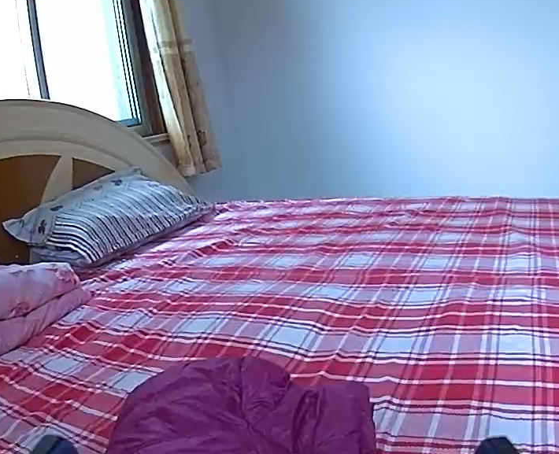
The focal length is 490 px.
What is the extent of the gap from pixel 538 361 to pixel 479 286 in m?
0.25

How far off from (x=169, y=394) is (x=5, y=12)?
5.435 feet

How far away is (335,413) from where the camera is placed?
411 mm

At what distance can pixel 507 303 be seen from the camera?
666 mm

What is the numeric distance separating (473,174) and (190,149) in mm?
1338

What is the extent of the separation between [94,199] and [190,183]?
0.87 m

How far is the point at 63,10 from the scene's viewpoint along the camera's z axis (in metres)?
1.69

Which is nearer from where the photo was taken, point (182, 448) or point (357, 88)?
point (182, 448)

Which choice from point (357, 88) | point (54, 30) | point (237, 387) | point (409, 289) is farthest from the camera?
point (357, 88)

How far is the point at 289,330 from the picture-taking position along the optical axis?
695 mm

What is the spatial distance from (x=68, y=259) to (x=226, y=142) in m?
1.56

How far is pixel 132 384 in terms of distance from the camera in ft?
1.96

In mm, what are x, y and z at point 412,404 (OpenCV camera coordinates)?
(144, 186, 475)

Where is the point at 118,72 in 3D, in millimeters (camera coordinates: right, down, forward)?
(-687, -691, 1948)

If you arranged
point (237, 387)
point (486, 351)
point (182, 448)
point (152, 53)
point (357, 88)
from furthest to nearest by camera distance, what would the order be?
point (357, 88) > point (152, 53) > point (486, 351) > point (237, 387) > point (182, 448)

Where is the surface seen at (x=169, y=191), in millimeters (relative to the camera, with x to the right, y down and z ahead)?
(-370, -125, 1605)

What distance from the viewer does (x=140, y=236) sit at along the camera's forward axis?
4.473 feet

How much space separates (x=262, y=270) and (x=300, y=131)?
164.5 centimetres

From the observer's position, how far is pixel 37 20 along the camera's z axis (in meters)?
1.53

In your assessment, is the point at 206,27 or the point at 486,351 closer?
the point at 486,351

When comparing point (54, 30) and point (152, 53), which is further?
point (152, 53)

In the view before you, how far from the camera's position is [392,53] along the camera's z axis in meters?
2.23

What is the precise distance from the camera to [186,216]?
155.3 cm
